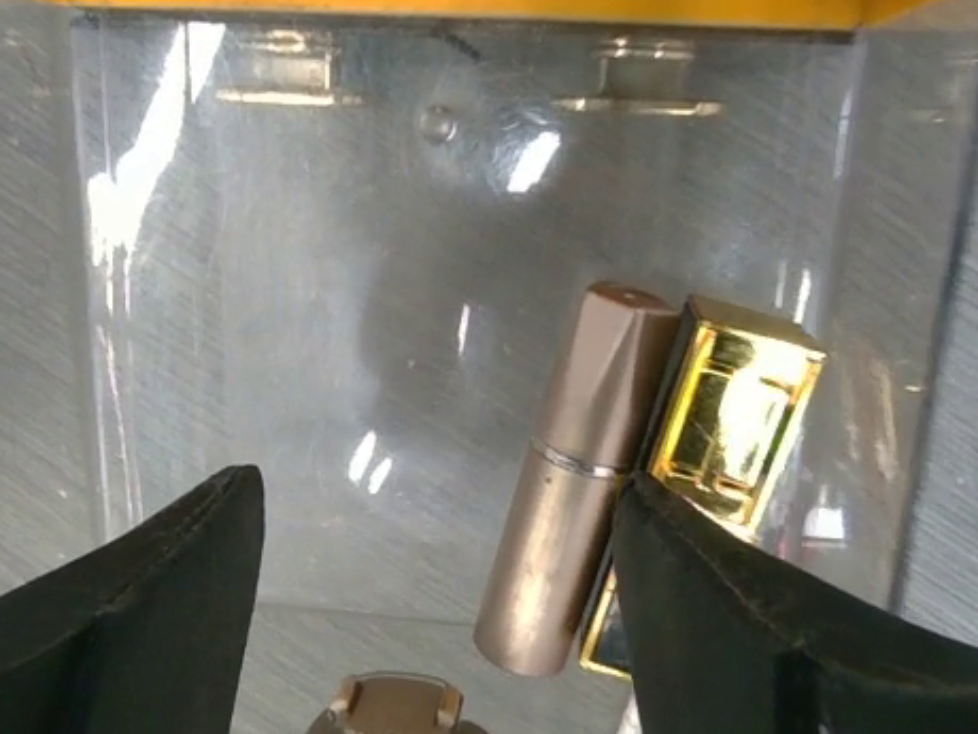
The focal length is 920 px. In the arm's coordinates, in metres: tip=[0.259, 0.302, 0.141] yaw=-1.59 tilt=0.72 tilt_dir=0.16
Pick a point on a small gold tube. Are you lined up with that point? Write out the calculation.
Small gold tube: at (745, 362)
Where the gripper would land if it went straight down: (503, 369)
Gap right in the image ≈ 0.052 m
Gap up in the image ≈ 0.018 m
Image right, in the arm's axes = (cos(yaw), sin(yaw)) = (cos(-1.59), sin(-1.59)) = (-0.019, -1.000)
Image up, in the arm's axes = (-sin(yaw), cos(yaw)) = (1.000, -0.019)
Move = gap right × image right + gap up × image up = 0.052 × (-0.019, -1.000) + 0.018 × (1.000, -0.019) = (0.017, -0.052) m
Goal = tip + move = (0.259, 0.302) + (0.017, -0.052) = (0.276, 0.250) m
Distance to move = √(0.017² + (-0.052)²) = 0.055 m
Lined up (within 0.02 m)? 0.055 ≥ 0.02, so no
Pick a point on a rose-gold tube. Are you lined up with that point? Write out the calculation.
Rose-gold tube: at (615, 352)
Where the gripper would land if it went straight down: (503, 369)
Gap right in the image ≈ 0.030 m
Gap up in the image ≈ 0.020 m
Image right, in the arm's axes = (cos(yaw), sin(yaw)) = (cos(-1.59), sin(-1.59)) = (-0.019, -1.000)
Image up, in the arm's axes = (-sin(yaw), cos(yaw)) = (1.000, -0.019)
Move = gap right × image right + gap up × image up = 0.030 × (-0.019, -1.000) + 0.020 × (1.000, -0.019) = (0.019, -0.030) m
Goal = tip + move = (0.259, 0.302) + (0.019, -0.030) = (0.278, 0.272) m
Distance to move = √(0.019² + (-0.030)²) = 0.036 m
Lined up (within 0.02 m)? 0.036 ≥ 0.02, so no
